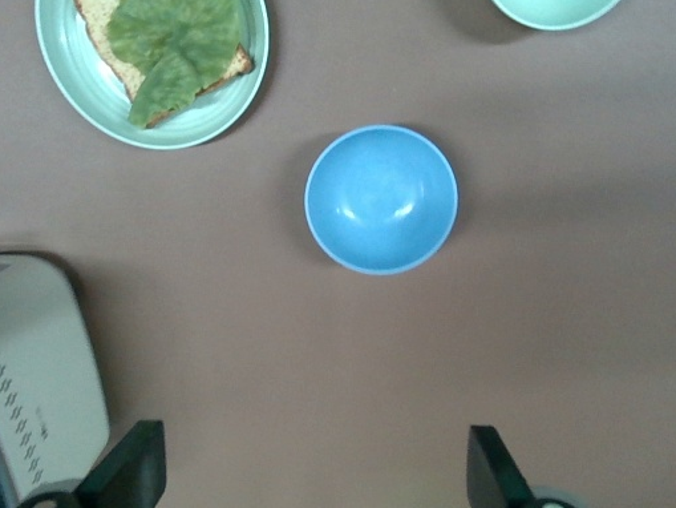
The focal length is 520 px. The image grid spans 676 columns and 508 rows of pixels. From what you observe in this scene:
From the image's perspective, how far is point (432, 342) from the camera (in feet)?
1.841

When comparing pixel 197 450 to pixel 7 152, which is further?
pixel 197 450

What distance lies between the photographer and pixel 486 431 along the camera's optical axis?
0.462 feet

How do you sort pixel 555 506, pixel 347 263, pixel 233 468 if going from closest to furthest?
1. pixel 555 506
2. pixel 347 263
3. pixel 233 468

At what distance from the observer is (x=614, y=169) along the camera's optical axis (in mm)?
498

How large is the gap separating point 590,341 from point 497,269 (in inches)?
5.43

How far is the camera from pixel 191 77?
0.441 meters

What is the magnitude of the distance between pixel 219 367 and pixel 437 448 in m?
0.272

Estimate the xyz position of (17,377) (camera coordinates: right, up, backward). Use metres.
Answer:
(-0.270, -0.104, -0.436)

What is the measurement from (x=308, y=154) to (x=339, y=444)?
1.112 ft

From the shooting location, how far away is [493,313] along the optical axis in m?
0.548

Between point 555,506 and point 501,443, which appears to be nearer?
point 555,506

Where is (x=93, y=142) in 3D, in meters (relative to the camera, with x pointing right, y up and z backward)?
(-0.236, 0.107, -0.501)

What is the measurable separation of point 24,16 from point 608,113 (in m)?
0.545

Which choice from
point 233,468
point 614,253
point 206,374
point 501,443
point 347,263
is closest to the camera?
point 501,443

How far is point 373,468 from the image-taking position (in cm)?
61.6

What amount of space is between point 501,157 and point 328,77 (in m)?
0.182

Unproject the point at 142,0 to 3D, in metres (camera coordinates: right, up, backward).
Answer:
(-0.164, 0.213, -0.435)

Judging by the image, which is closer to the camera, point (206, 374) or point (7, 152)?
point (7, 152)

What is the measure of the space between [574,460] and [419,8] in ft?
1.750

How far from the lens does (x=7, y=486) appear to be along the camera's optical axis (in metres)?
0.418

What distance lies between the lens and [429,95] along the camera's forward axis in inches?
18.97

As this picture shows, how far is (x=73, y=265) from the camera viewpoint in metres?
0.542
